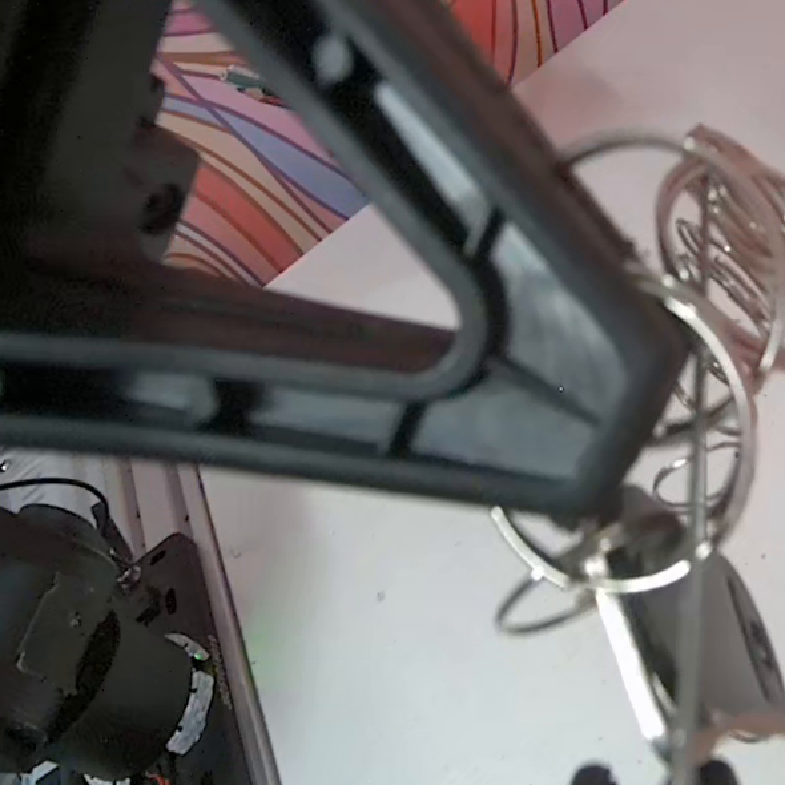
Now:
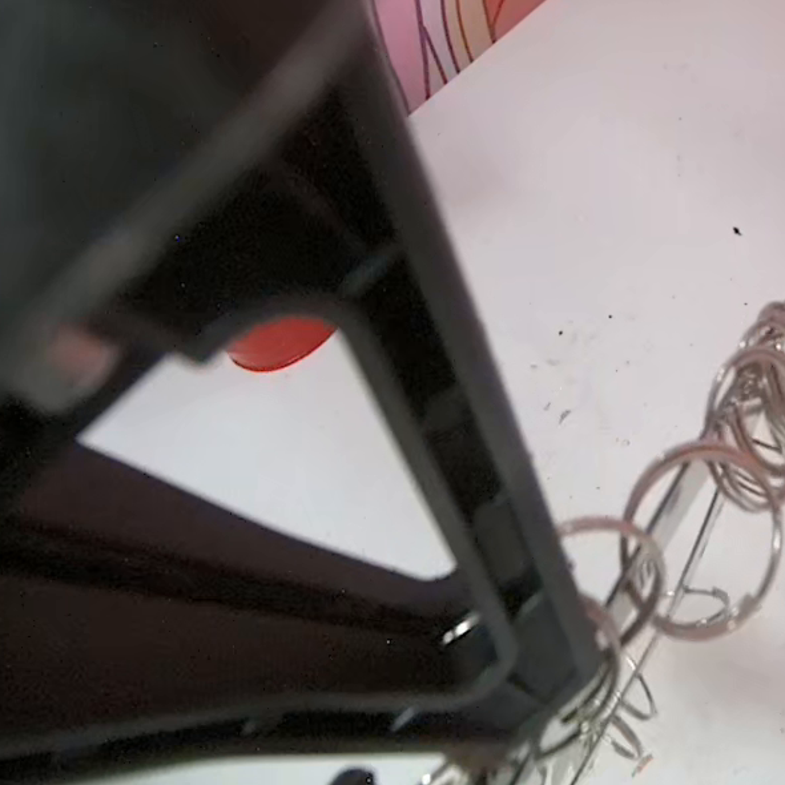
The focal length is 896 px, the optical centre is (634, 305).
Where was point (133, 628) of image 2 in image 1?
moved
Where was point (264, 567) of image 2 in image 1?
moved
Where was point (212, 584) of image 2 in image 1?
moved
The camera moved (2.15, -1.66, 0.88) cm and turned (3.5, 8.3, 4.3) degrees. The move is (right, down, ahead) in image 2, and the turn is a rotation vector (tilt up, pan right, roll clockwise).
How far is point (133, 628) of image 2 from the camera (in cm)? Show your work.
Match in image 1: it moved, so can't triangulate
Depth by eye ≈ 7.5 cm
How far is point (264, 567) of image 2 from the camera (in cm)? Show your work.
Match in image 1: it moved, so can't triangulate
Depth by eye ≈ 8.7 cm
